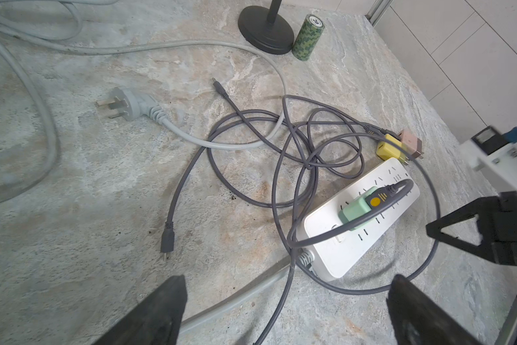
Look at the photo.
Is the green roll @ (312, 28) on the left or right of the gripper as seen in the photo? Right.
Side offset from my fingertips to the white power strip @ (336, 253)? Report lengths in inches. 2.2in right.
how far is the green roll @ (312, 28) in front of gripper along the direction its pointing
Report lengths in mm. Approximately 389mm.
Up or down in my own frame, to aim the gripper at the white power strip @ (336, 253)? Down.
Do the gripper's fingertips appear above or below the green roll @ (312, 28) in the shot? Below.
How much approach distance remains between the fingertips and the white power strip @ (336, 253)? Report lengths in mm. Approximately 114mm.
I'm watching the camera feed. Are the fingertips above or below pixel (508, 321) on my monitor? Above.
